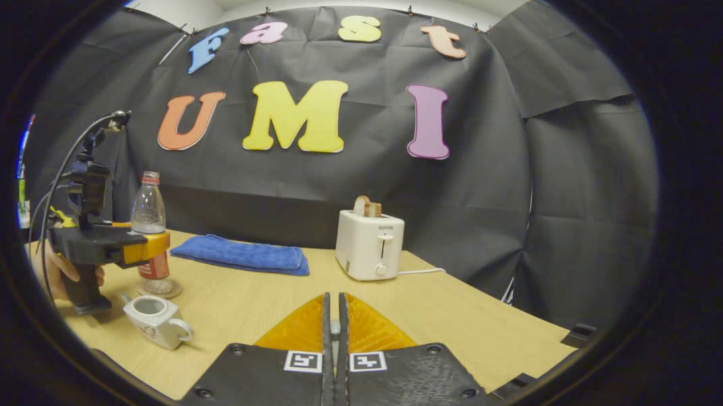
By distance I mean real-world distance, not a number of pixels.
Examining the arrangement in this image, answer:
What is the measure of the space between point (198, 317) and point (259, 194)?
0.490 meters

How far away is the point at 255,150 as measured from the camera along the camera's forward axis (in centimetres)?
63.8

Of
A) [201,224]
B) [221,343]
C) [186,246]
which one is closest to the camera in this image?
[221,343]

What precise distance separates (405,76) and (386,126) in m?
0.264

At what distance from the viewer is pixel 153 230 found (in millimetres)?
205

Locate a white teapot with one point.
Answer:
[157, 318]

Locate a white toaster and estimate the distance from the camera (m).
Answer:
(370,245), 0.455 m

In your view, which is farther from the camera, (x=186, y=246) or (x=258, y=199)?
(x=258, y=199)

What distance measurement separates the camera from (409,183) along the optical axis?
0.681 meters

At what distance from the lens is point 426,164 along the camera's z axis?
669mm

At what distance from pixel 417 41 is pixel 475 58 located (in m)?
0.269

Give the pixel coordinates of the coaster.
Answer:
[172, 290]

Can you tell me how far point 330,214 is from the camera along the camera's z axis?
0.672 metres

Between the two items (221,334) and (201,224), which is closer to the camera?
(221,334)

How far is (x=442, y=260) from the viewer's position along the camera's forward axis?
2.234 ft

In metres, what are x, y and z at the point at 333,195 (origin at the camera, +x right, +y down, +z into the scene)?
(-0.084, -0.027, 0.663)

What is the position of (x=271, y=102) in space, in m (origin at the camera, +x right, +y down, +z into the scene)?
(-0.310, -0.407, 0.646)

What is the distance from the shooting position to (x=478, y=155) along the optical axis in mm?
646

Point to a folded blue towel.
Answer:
(241, 253)

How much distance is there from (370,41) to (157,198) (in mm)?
977

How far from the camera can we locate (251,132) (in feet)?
2.092
